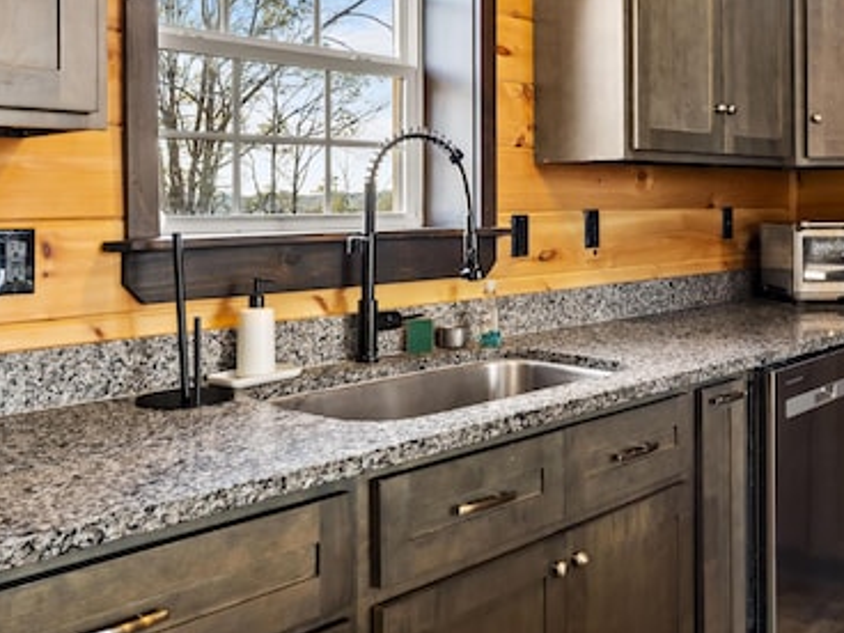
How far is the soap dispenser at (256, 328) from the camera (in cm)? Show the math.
Edge pixels: (256, 277), (256, 378)
True size ≈ 20.1 cm
Apparent size = 378 - 277 = 101 px
Focal length ≈ 960 px
Depth = focal length · true size / apparent size = 960 · 20.1 / 101 = 191.0 cm
